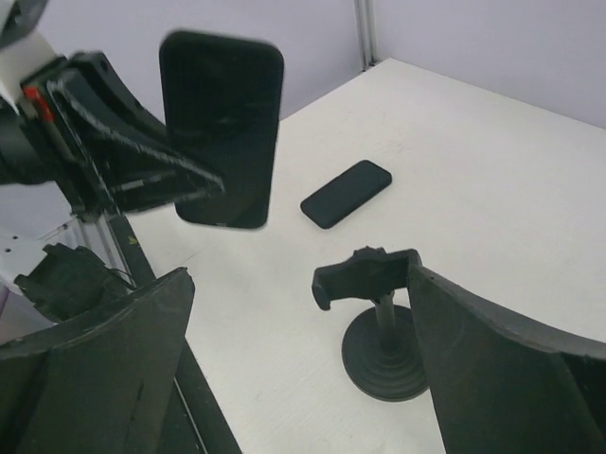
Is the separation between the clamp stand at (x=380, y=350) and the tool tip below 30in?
Yes
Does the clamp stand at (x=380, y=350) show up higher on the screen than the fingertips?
No
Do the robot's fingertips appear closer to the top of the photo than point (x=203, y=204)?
No
